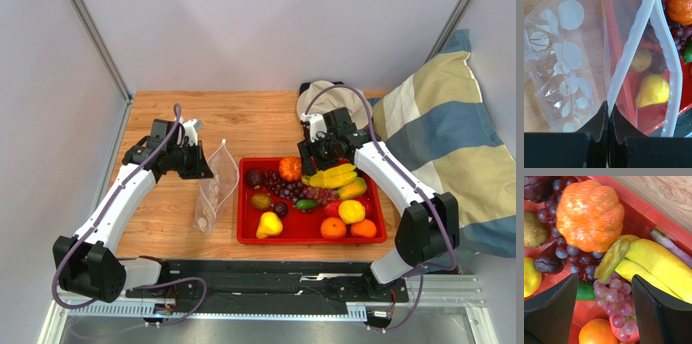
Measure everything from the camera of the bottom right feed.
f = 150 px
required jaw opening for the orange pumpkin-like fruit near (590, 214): 7 centimeters
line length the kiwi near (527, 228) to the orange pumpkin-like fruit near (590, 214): 14 centimeters
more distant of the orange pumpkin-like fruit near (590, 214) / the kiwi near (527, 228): the kiwi
